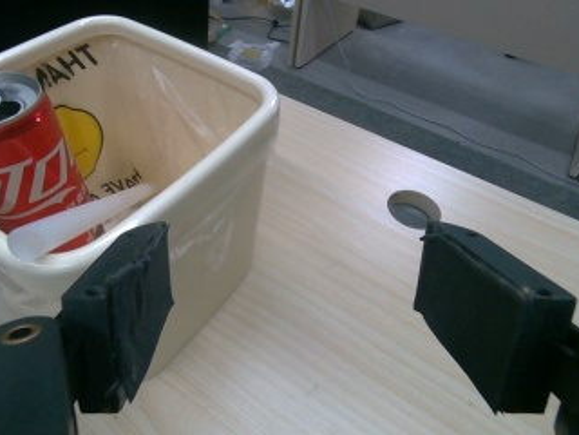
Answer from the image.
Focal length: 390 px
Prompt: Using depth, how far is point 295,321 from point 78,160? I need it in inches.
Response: 8.0 in

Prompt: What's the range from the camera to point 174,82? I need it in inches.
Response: 10.2 in

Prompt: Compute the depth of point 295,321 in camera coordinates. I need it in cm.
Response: 29.0 cm

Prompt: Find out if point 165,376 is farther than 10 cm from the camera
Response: yep

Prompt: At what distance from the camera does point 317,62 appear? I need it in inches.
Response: 72.2 in

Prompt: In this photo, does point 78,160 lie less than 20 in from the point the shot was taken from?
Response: yep

